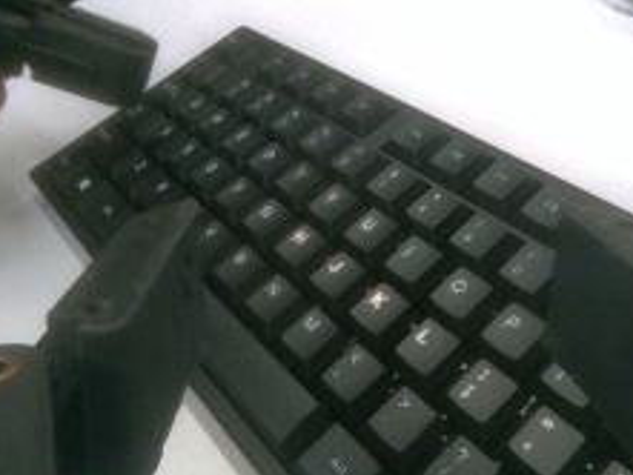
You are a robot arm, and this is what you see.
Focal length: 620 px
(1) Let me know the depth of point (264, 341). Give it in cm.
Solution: 19.2
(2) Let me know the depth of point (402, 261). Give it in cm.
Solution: 19.0
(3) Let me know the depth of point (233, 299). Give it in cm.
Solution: 20.2
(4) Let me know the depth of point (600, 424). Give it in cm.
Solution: 14.8
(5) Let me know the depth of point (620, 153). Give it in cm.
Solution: 22.6
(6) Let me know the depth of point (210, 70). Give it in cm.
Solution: 29.1
